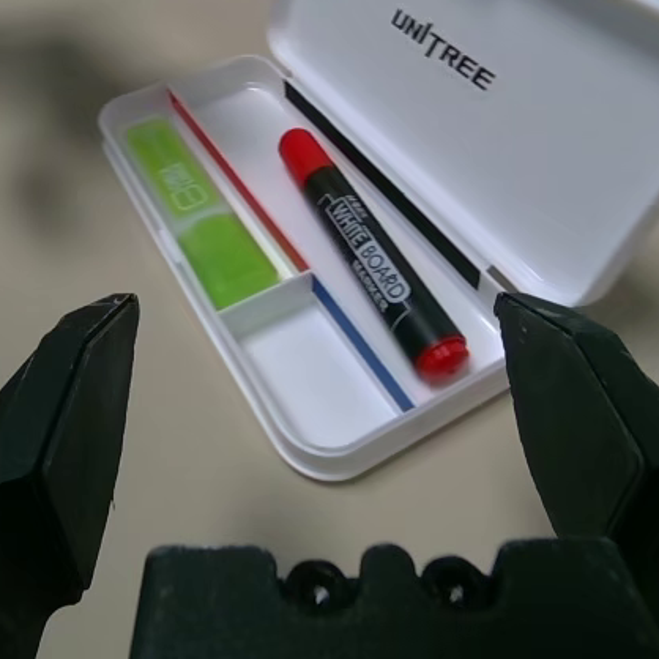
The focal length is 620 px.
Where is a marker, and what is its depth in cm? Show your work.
Position in the image: (416, 320)
Endpoints: (350, 266), (390, 239)
Apparent size = sqrt((390 - 350)^2 + (266 - 239)^2) = 48 px
Actual size ≈ 1.6 cm
Distance from the camera = focal length * actual size / apparent size = 620 * 1.6 / 48 = 20.7 cm
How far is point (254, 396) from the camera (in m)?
0.188
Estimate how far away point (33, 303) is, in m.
0.221
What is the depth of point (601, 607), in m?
0.057
